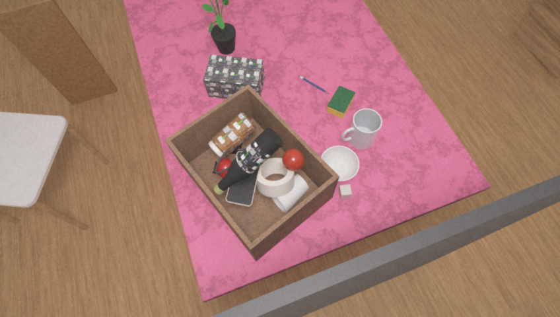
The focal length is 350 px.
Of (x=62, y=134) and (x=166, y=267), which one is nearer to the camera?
(x=62, y=134)

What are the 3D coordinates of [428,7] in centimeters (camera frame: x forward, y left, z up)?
(251.8, -106.2, 107.6)

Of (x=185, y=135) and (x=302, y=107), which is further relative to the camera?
(x=302, y=107)

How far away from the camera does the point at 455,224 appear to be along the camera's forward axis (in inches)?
18.37

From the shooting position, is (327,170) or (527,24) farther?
(527,24)

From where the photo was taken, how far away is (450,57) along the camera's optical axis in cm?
231.7

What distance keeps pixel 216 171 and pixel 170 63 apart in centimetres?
53.7

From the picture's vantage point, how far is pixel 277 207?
108.0 centimetres

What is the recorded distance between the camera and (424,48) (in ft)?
7.729

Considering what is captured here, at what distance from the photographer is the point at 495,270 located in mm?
1734

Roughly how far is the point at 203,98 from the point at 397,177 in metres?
0.718

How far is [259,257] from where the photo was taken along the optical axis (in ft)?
3.314

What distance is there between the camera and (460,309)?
5.453 feet

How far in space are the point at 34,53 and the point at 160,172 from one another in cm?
87.3

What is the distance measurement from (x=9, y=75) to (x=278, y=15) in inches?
78.57

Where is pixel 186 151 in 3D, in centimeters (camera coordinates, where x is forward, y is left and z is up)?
(109.5, 29.0, 2.2)

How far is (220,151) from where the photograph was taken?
1071 mm

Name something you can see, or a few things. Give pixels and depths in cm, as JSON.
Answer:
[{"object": "box", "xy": [232, 75], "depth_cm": 118.5}, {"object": "bowl", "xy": [342, 162], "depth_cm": 114.0}, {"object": "mug", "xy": [366, 124], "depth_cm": 117.9}, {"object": "sponge", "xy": [341, 102], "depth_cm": 119.7}]
